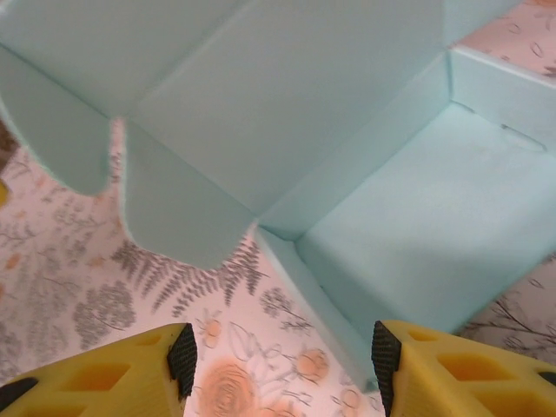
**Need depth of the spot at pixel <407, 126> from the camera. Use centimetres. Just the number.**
20.9

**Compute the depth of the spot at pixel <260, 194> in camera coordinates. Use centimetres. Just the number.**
17.6

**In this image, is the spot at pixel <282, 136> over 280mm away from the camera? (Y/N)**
N

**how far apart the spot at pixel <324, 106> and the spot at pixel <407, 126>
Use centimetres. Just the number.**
7.4

